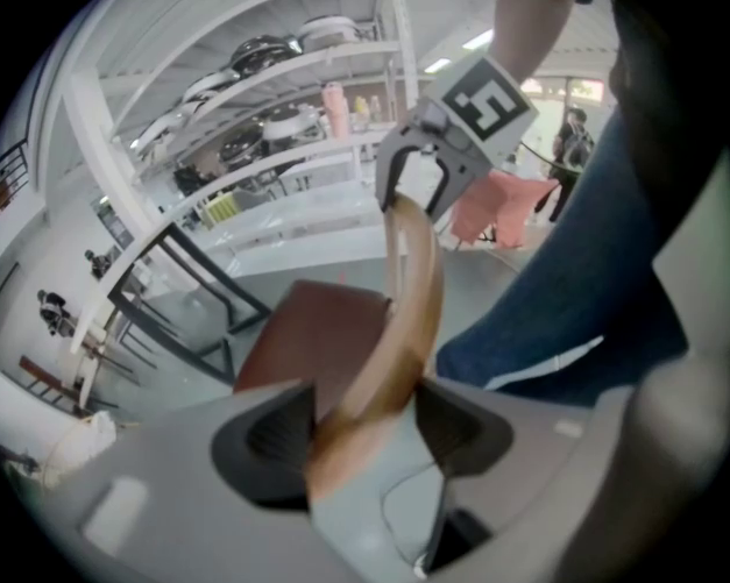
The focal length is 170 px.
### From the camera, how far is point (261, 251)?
172.2 cm

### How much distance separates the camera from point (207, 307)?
113.8 cm

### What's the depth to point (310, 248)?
160.1 cm

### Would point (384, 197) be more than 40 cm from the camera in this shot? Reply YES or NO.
NO

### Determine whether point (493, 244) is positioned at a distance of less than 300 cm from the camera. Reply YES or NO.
YES

